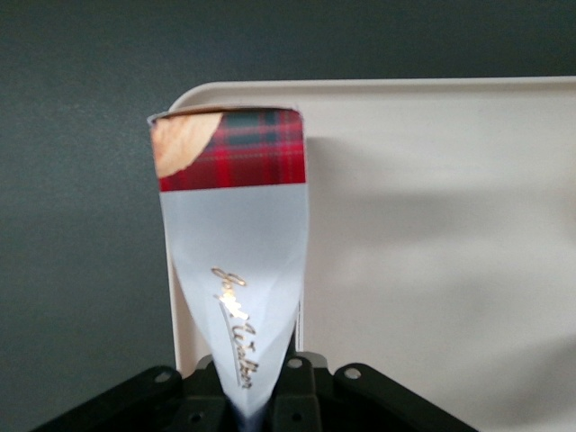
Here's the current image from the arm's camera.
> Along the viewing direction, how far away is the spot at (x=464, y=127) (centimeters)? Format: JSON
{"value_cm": 20.1}
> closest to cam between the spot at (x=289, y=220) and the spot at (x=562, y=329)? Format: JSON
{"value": "spot at (x=289, y=220)"}
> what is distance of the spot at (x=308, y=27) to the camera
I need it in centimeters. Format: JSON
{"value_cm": 19.1}
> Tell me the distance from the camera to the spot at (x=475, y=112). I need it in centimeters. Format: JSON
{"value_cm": 20.0}
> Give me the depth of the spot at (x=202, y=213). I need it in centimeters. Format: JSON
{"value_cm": 9.7}
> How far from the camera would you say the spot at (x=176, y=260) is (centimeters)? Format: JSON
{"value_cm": 10.2}
